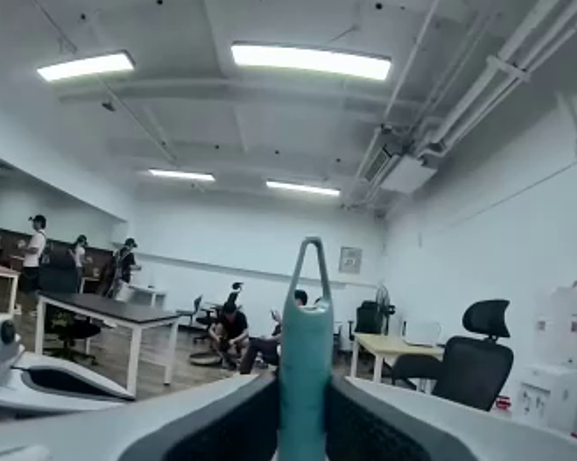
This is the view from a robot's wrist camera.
- larger camera distance the point at (140, 52) or the point at (244, 322): the point at (244, 322)
- depth at the teal broom handle: 0.10 m
